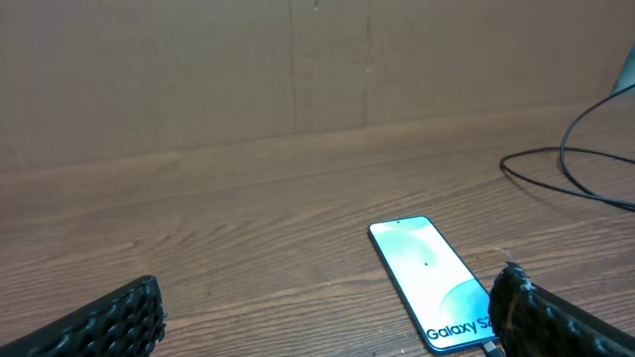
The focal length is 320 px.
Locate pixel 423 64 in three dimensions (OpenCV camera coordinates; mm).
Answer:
(210, -229, 644)

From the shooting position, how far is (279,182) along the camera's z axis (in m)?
0.476

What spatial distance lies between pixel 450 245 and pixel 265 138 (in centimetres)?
39.4

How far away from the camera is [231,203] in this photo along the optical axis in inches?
17.00

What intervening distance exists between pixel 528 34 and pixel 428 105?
25.8cm

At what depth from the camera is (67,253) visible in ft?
1.160

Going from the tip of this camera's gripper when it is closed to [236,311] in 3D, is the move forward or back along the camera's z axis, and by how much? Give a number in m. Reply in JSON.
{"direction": "forward", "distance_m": 0.191}

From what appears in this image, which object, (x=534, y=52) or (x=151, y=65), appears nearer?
(x=151, y=65)

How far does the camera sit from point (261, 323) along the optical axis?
27.5cm

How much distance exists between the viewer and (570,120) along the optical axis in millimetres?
665

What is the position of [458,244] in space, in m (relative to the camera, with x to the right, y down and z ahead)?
(0.156, 0.072, 0.356)

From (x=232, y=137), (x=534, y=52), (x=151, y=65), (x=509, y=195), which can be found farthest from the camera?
(x=534, y=52)

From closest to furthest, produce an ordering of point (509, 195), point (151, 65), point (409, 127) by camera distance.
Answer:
point (509, 195), point (151, 65), point (409, 127)

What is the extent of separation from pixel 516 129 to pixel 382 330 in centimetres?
54.4

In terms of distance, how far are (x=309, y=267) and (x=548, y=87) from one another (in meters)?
0.760

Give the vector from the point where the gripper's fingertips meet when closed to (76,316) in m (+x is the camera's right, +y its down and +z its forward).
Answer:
(-0.048, -0.006, -0.030)

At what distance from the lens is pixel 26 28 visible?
452mm

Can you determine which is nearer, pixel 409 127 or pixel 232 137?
pixel 232 137

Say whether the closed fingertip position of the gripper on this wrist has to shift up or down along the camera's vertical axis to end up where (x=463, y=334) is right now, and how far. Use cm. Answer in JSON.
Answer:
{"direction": "down", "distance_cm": 9.0}

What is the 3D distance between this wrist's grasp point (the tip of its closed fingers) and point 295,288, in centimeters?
22.5

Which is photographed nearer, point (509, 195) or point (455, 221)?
point (455, 221)

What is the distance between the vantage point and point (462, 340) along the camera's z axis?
0.250 meters

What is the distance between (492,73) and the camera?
696 mm

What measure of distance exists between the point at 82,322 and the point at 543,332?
9.8 cm

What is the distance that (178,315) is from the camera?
0.284 meters

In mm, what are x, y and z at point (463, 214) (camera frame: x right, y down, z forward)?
(182, 44, 402)

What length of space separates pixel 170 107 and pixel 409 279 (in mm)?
473
